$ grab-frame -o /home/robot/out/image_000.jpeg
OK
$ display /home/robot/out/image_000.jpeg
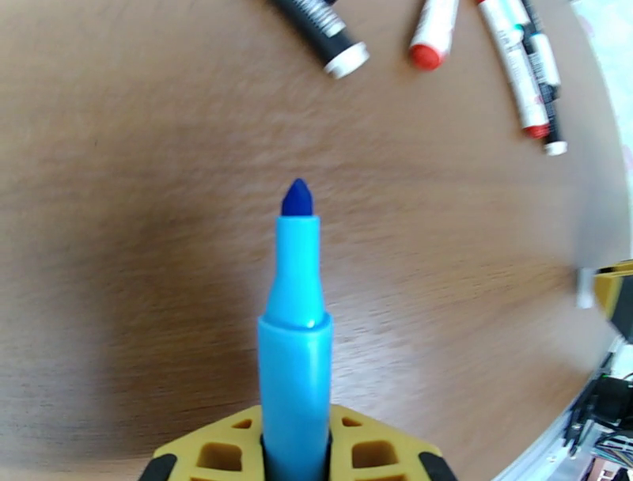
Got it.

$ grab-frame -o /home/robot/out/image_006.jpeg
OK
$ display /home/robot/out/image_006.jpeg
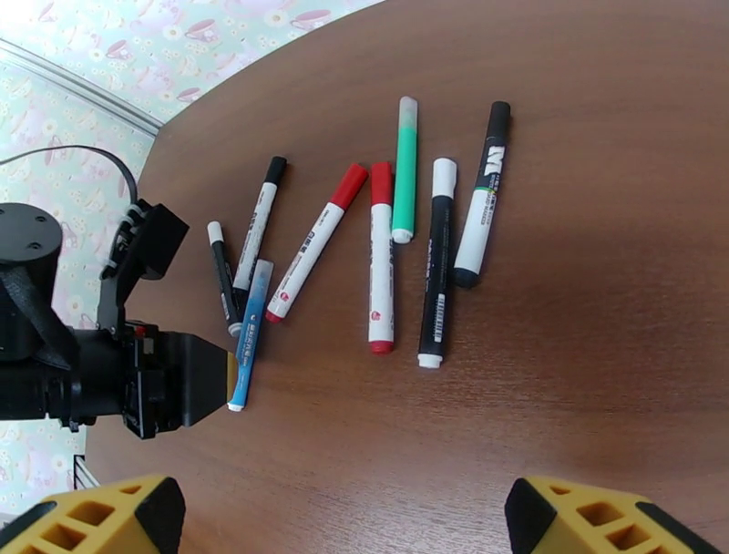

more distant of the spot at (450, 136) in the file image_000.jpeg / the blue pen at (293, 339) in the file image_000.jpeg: The spot at (450, 136) in the file image_000.jpeg
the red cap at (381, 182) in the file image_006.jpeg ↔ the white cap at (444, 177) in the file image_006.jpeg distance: 5.0 centimeters
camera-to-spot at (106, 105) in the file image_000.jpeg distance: 9.0 centimeters
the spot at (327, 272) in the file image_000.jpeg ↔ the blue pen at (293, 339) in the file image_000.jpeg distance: 6.7 centimeters
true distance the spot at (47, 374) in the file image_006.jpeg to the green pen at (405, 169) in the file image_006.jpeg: 27.5 centimeters
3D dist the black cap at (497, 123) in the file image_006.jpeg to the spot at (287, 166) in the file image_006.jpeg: 21.7 centimeters
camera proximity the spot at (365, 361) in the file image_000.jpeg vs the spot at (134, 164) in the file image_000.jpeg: The spot at (134, 164) in the file image_000.jpeg
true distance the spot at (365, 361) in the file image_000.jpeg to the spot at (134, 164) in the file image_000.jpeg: 11.1 centimeters
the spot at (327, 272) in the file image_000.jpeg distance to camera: 12.0 centimeters
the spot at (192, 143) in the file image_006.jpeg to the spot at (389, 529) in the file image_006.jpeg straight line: 58.4 centimeters
